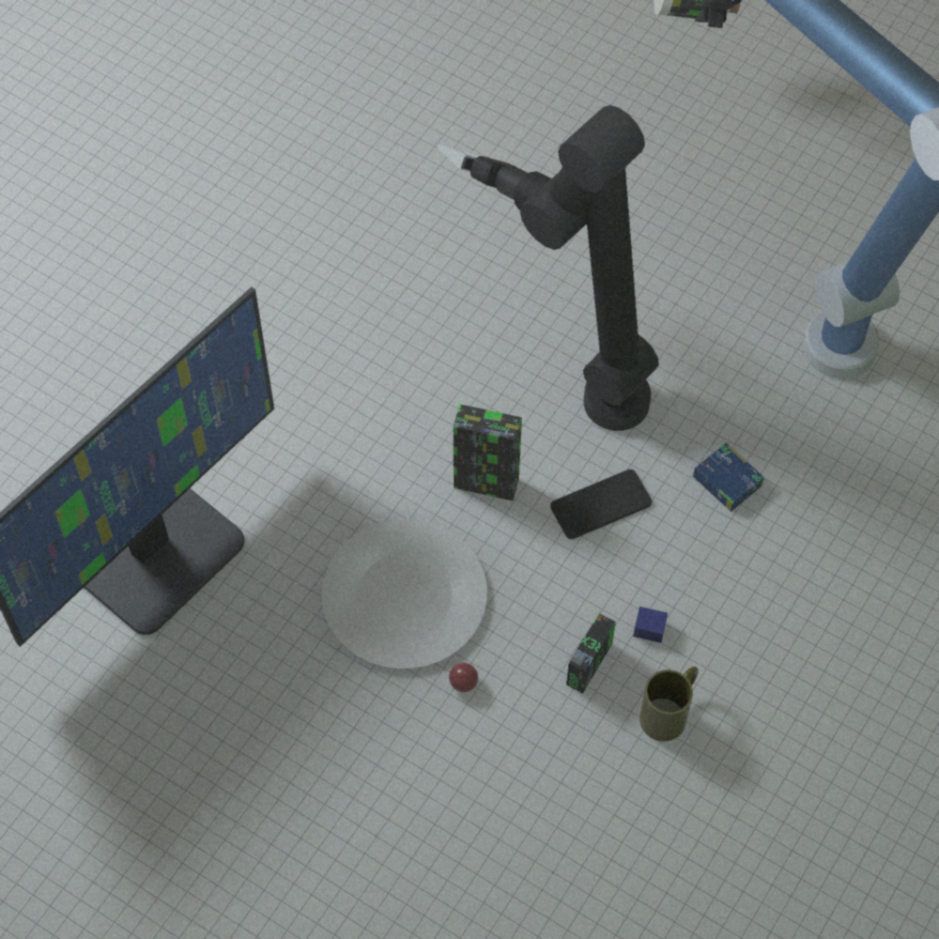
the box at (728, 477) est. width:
0.09 m.
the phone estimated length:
0.14 m.
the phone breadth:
0.07 m.
